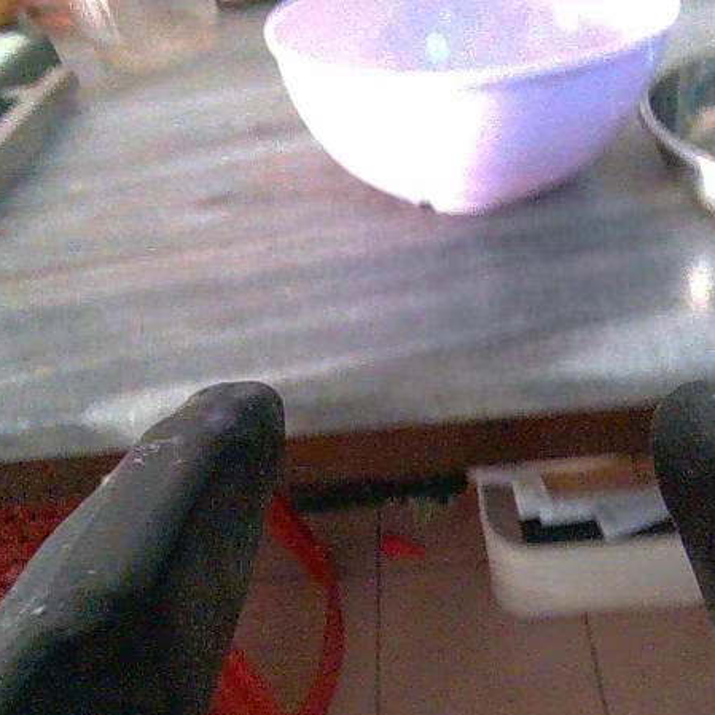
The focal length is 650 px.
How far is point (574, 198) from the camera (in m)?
0.234
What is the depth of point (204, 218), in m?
0.249
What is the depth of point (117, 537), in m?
0.061
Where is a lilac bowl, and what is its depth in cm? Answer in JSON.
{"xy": [464, 88], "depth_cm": 17.1}
